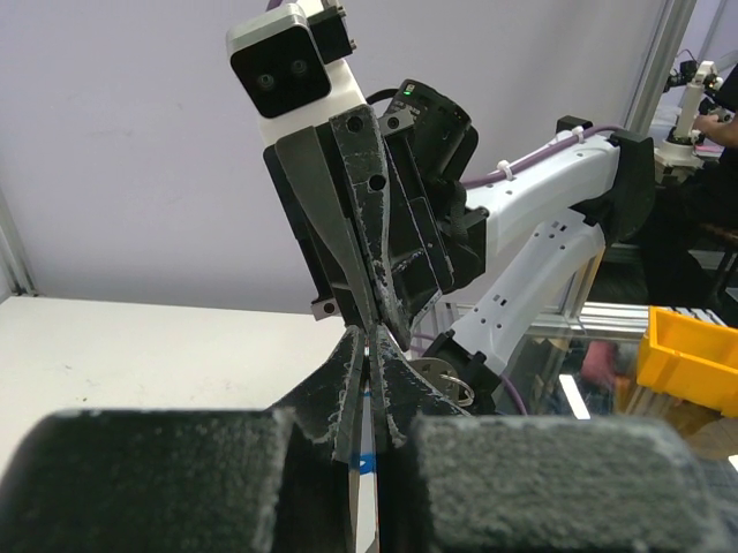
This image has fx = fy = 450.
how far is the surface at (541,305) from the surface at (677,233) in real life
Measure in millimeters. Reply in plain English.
The direct distance between the surface at (677,233) and the surface at (541,305) works out to 1946 millimeters.
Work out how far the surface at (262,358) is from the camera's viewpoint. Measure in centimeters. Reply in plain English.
The surface at (262,358) sits 68.3 centimeters from the camera.
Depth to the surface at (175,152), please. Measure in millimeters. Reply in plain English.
The surface at (175,152) lies at roughly 695 millimeters from the camera.
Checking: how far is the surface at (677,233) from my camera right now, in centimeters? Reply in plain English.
The estimated depth of the surface at (677,233) from the camera is 201.2 centimeters.
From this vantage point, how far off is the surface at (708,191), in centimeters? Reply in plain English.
The distance from the camera to the surface at (708,191) is 172.1 centimeters.
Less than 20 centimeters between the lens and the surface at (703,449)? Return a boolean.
false
